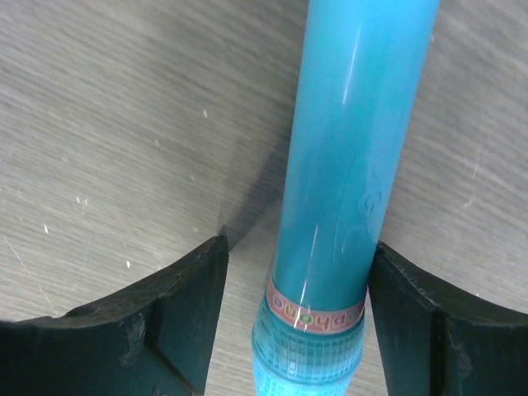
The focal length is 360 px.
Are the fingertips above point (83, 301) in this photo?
Yes
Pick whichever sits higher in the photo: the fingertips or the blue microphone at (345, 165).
The blue microphone at (345, 165)
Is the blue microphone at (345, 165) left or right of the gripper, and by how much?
Right by 1.5 cm
